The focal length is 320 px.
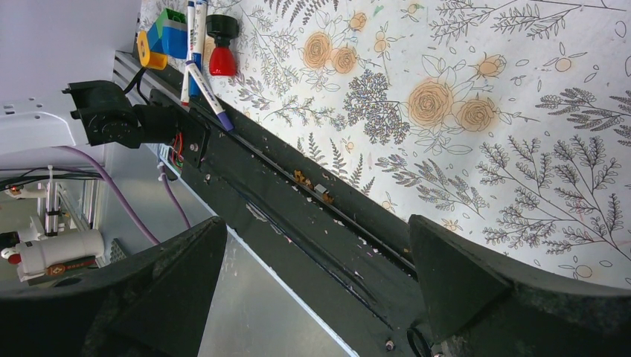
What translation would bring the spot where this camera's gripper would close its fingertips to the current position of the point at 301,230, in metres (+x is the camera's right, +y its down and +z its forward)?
(-0.020, 0.042, 0.247)

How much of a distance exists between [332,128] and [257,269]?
0.229m

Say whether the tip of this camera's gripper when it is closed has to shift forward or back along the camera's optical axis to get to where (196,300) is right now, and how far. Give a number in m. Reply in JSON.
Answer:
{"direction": "back", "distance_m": 0.037}

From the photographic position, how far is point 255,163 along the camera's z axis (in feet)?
1.443

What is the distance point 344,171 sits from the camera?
1.149ft

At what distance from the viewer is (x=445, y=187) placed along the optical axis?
0.285m

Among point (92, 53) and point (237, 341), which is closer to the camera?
point (237, 341)

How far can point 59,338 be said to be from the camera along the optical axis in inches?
2.21

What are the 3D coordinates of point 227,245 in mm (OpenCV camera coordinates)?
(-140, 96, 492)

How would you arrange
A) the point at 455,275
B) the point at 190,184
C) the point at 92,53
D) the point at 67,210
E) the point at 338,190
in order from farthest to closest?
the point at 67,210, the point at 92,53, the point at 190,184, the point at 338,190, the point at 455,275

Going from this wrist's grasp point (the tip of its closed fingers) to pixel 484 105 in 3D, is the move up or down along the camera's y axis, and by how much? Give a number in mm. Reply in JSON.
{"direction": "up", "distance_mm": 80}

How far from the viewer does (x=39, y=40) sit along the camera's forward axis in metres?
0.612

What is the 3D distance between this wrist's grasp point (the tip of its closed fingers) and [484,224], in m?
0.183

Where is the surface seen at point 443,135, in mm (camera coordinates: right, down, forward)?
(110, -41, 283)

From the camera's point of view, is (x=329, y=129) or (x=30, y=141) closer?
(x=329, y=129)

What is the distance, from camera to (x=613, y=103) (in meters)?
0.212

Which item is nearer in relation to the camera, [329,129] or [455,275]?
[455,275]

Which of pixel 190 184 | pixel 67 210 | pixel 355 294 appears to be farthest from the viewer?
pixel 67 210

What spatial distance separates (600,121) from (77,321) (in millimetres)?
292

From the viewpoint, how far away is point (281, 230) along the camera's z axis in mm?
413

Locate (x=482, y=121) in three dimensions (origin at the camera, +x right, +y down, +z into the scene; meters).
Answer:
(0.134, -0.050, 0.262)

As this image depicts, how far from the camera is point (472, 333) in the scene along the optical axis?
0.089 meters

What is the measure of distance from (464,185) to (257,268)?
0.301 m

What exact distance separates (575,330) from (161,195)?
0.665 metres

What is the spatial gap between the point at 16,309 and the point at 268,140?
41.0 cm

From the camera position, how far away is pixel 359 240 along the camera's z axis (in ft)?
1.129

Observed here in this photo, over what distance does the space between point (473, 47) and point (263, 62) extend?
0.255 metres
